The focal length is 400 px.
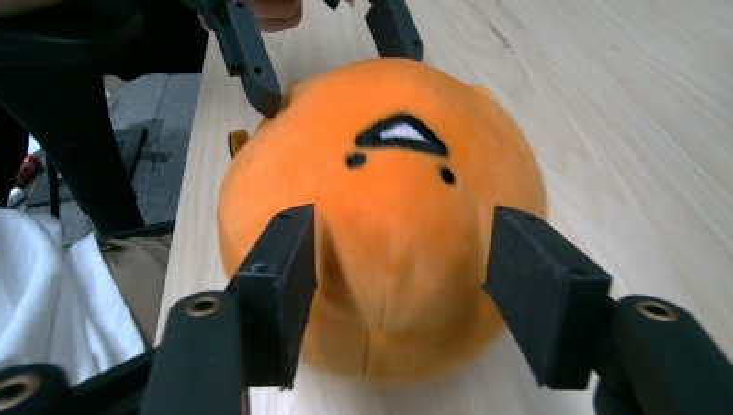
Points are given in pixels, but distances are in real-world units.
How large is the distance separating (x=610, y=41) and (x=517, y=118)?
138 mm

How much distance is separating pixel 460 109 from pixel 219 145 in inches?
8.07

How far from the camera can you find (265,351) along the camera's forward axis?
0.07 meters

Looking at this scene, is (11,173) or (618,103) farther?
(11,173)

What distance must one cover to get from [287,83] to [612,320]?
1.012 ft

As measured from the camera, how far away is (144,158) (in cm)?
129.7

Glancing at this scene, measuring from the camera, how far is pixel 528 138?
0.27 meters

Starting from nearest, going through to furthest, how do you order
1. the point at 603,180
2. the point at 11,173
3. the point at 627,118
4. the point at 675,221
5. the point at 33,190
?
the point at 675,221 → the point at 603,180 → the point at 627,118 → the point at 11,173 → the point at 33,190

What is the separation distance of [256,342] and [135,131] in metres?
1.54

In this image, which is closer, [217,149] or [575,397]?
[575,397]

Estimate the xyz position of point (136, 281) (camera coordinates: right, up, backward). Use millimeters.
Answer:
(-175, -57, -301)

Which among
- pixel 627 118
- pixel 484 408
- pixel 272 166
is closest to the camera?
pixel 272 166

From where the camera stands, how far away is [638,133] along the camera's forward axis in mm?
262

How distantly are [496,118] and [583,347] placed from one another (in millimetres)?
86

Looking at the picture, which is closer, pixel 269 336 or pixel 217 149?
pixel 269 336

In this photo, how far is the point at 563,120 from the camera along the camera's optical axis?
275 mm

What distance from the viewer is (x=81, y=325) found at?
0.875 ft

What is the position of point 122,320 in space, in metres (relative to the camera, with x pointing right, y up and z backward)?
(-0.174, -0.081, -0.282)

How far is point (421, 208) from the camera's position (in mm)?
107

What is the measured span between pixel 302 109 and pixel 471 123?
0.06 metres

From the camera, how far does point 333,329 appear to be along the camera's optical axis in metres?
0.10

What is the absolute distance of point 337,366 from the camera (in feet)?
0.33

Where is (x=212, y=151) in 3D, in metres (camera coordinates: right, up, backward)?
(-0.109, 0.040, -0.281)
